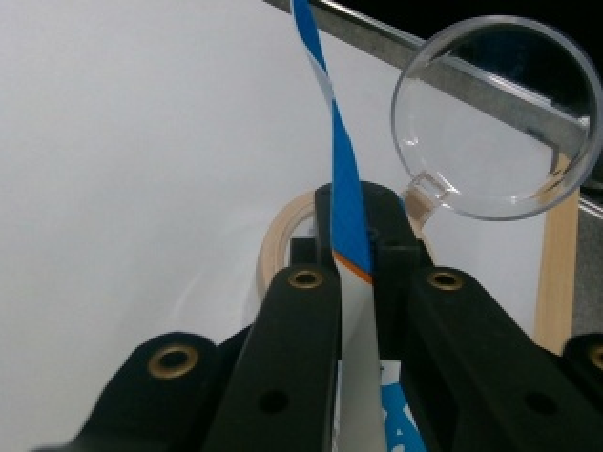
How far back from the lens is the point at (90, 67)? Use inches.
12.3 inches

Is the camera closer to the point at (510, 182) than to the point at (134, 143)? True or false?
true

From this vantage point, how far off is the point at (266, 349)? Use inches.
2.4 inches

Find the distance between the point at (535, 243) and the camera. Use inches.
12.8 inches

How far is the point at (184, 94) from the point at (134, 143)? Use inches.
2.3 inches

